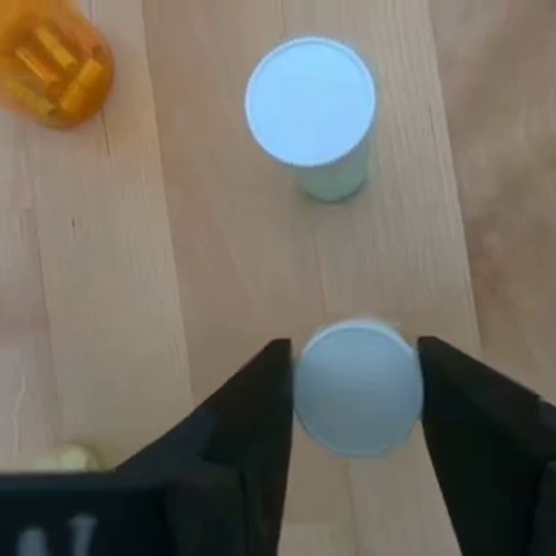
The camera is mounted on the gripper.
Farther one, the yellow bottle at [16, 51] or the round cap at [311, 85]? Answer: yellow bottle
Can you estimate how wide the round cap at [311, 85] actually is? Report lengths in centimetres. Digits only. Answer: 2.7
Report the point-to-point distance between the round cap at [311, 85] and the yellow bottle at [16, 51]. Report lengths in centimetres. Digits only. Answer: 8.7
